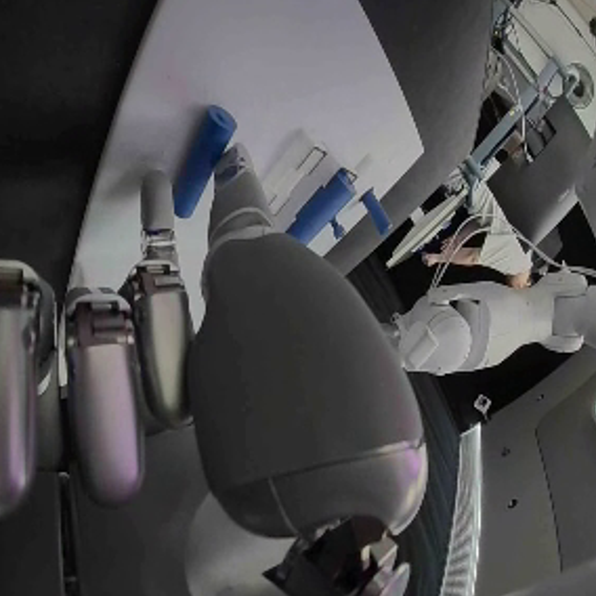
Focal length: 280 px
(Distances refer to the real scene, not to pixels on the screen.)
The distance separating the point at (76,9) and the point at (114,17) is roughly 13 mm.
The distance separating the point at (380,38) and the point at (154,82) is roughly 143 mm.
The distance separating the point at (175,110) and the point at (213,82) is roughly 19 mm.
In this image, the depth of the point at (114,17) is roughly 58 mm.
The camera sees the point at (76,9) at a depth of 48 mm.
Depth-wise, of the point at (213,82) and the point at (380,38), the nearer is the point at (213,82).
